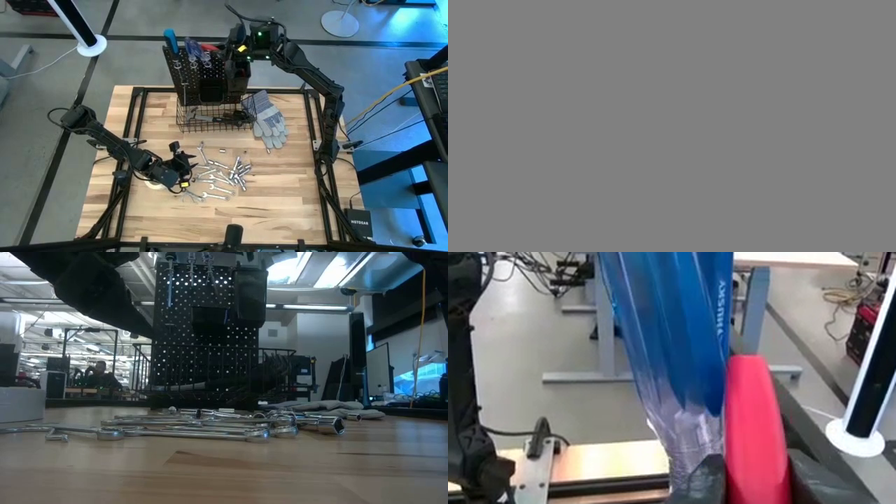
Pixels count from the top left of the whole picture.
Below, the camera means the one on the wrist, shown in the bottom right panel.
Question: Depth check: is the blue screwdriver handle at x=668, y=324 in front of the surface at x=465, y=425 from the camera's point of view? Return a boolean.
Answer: true

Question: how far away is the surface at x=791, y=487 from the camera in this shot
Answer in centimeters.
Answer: 8.7 centimeters

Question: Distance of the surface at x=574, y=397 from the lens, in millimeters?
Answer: 2139 millimeters

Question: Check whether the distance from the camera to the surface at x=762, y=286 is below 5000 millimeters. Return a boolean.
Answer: true

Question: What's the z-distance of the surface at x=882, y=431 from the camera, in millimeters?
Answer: 1949 millimeters

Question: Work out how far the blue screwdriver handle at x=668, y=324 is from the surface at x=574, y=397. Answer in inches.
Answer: 82.0 inches

